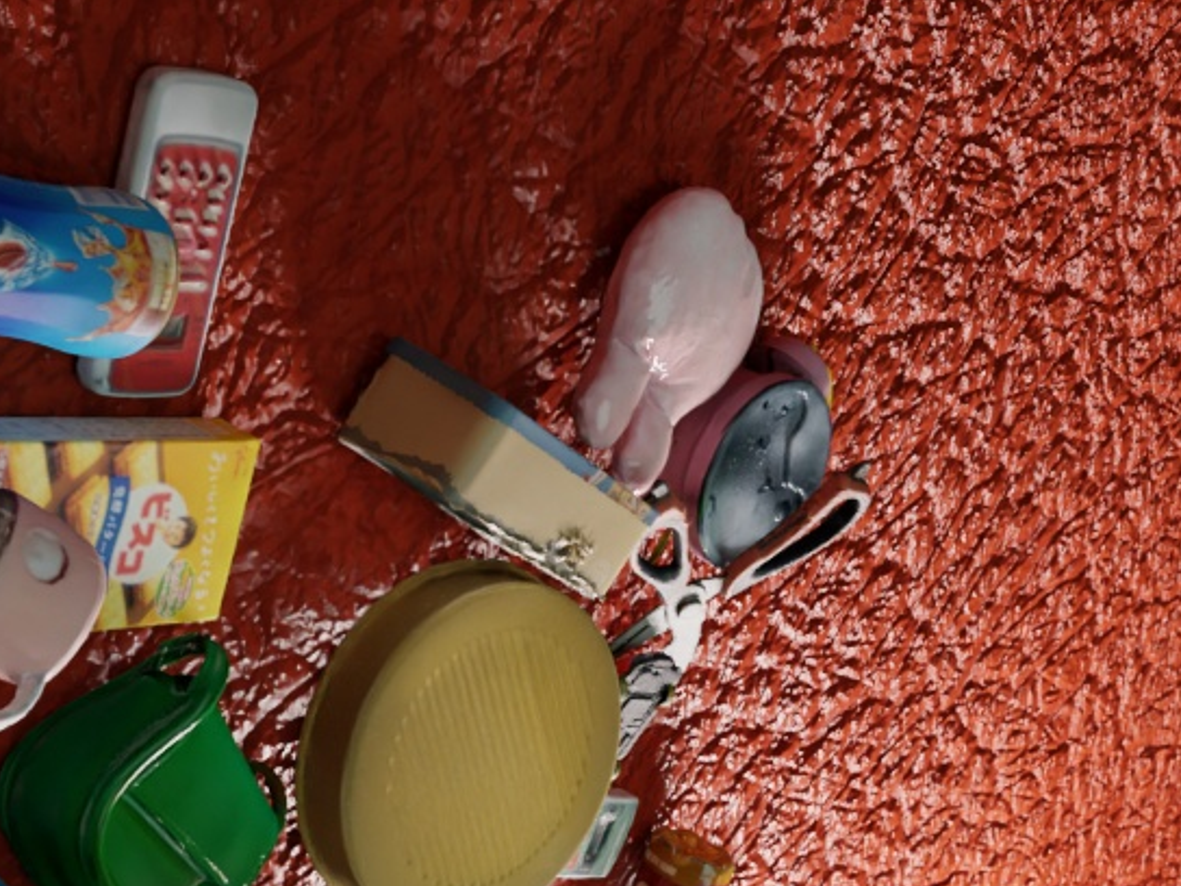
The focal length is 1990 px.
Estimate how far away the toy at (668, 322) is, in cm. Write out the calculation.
Edge pixels: (723, 193), (619, 481)
Real size ~ 16.0 cm
Apparent size = sqrt((723 - 619)**2 + (481 - 193)**2) = 306 px
Depth = focal length * real size / apparent size = 1990 * 16.0 / 306 = 104.1 cm
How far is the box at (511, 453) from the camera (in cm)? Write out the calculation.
Edge pixels: (366, 384), (629, 558)
Real size ~ 15.2 cm
Apparent size = sqrt((629 - 366)**2 + (558 - 384)**2) = 315 px
Depth = focal length * real size / apparent size = 1990 * 15.2 / 315 = 96.0 cm
